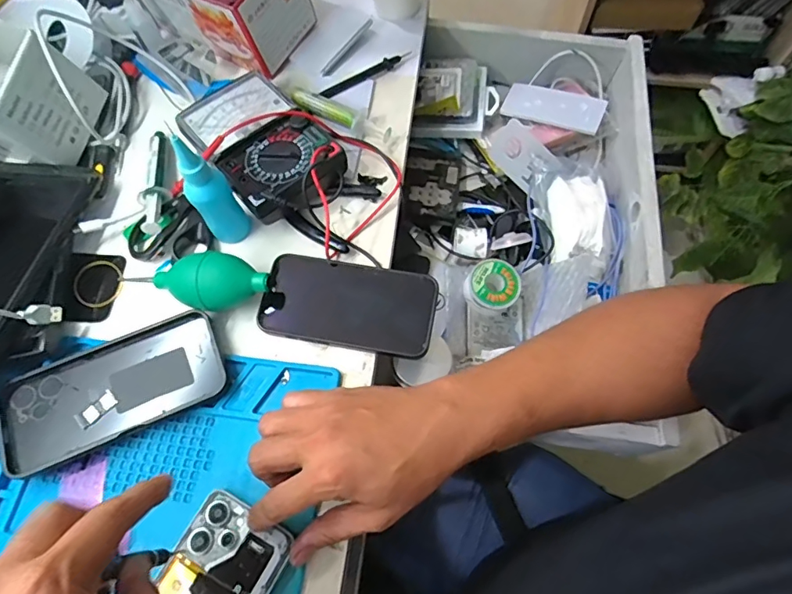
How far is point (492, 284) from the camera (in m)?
0.499
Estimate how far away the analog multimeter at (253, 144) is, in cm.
47.5
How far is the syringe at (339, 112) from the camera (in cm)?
50.8
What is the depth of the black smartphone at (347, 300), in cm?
42.7
